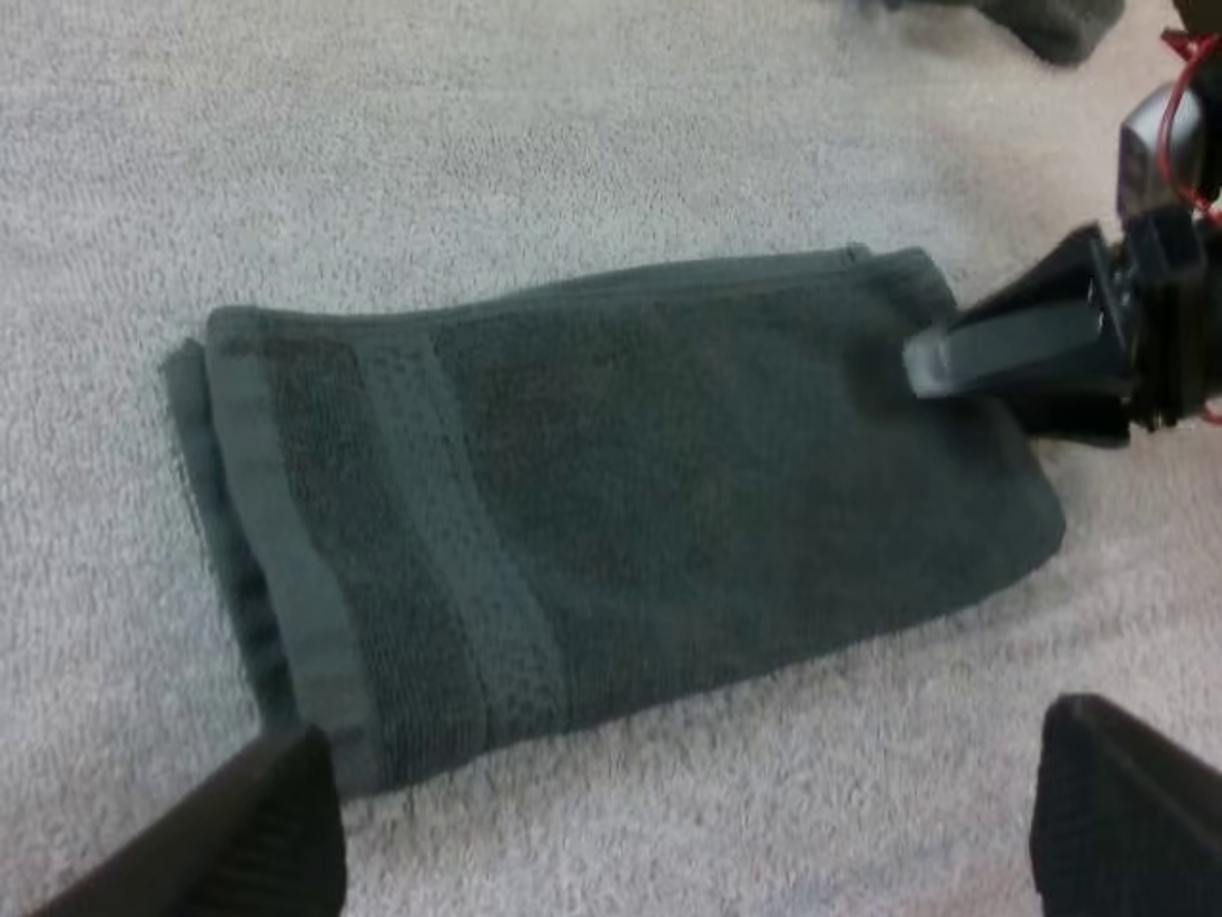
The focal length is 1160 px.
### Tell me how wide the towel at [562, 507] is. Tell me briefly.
Width-wise, the towel at [562, 507] comes in at 14.2 centimeters.

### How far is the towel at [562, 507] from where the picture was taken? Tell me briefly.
Seen from the camera, the towel at [562, 507] lies at a depth of 35.4 centimeters.

